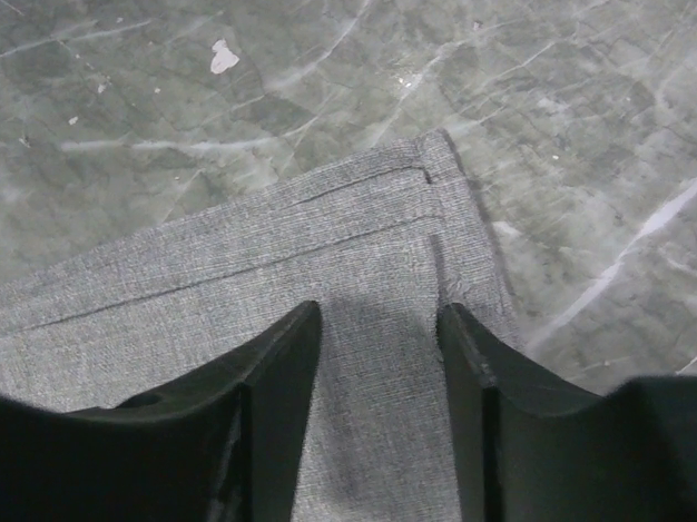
Prompt: If the goal is to move the gripper away from the small white scrap at (x=225, y=60), is the correct sideways direction left or right?
Response: right

Prompt: Relative to the cloth at (x=360, y=237), tell me if the small white scrap at (x=225, y=60) is right or left in the image.
Response: left

Prompt: Starting from the small white scrap at (x=225, y=60), which way in the image do you go to reach the cloth at (x=360, y=237): up or down?
Response: down

